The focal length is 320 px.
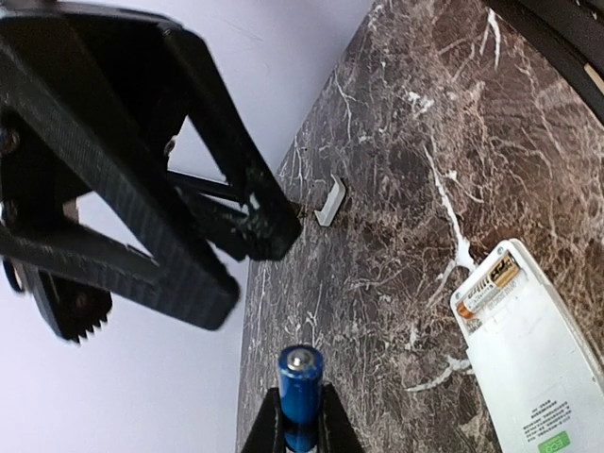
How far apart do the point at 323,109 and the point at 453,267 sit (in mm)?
393

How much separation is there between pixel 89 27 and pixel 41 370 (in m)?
0.745

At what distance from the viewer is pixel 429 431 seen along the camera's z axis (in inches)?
6.38

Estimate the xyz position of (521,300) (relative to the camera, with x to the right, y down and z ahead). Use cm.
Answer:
(10.4, 3.3, 12.0)

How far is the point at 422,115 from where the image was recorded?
25.0 centimetres

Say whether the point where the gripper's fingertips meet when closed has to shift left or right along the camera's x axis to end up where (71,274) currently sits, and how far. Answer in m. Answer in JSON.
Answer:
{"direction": "left", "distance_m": 0.055}

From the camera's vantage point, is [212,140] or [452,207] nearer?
[212,140]

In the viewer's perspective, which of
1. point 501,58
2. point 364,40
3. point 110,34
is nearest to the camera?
point 110,34

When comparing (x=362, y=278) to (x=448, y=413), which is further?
(x=362, y=278)

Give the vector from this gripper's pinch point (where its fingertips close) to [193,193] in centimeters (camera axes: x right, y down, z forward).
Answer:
(-3.4, -6.5, 0.8)

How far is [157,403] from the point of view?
571 mm

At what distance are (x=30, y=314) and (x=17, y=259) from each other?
2.416 feet

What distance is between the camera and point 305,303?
401 mm

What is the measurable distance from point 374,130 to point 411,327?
0.683ft

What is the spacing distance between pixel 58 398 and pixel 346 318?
0.639m

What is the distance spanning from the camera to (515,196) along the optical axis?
0.150m

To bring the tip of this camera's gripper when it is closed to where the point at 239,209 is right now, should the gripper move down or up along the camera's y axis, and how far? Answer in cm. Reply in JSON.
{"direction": "up", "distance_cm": 5.9}

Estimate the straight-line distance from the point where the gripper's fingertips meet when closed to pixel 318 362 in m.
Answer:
0.037

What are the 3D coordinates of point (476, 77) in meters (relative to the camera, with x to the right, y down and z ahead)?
(0.131, -0.108, 0.191)

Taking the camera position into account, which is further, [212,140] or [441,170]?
[441,170]

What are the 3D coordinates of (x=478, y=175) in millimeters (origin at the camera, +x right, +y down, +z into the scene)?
(117, -33, 180)

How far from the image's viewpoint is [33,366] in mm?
495

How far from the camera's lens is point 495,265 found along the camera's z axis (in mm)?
142

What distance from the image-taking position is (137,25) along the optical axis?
3.14 inches

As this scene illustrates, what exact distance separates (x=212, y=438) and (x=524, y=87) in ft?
2.451

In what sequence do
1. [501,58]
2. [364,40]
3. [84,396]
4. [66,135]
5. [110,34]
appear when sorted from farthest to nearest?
[84,396]
[364,40]
[501,58]
[110,34]
[66,135]

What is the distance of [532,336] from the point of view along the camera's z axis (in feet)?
0.353
